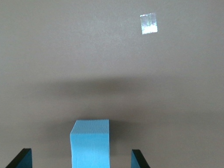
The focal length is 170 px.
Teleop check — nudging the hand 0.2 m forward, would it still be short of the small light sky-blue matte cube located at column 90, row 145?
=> No
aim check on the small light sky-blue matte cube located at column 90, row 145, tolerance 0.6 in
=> No
